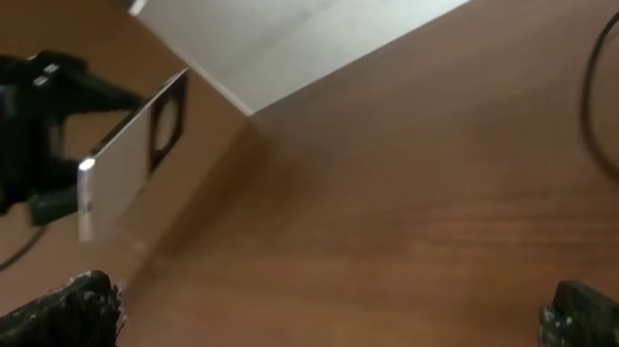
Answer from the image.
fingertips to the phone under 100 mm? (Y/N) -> N
